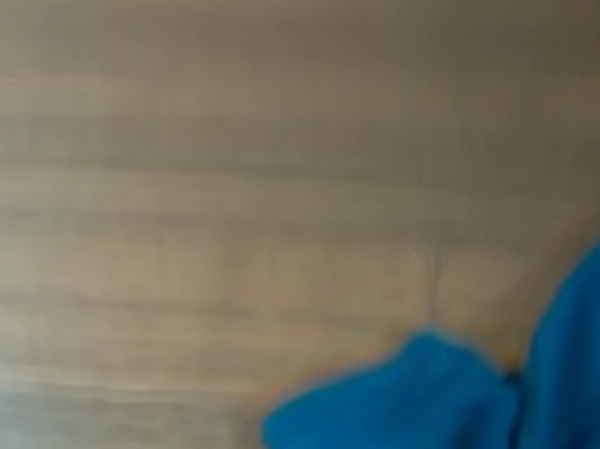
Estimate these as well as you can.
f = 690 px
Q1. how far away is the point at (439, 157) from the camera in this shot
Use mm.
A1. Somewhere near 429 mm.

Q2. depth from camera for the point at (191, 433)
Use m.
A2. Around 0.307 m.

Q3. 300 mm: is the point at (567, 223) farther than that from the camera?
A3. yes

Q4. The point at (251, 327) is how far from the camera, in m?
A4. Approximately 0.345 m.

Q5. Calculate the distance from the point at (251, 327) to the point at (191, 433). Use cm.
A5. I get 6.3 cm.

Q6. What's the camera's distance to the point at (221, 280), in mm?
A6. Looks like 363 mm.

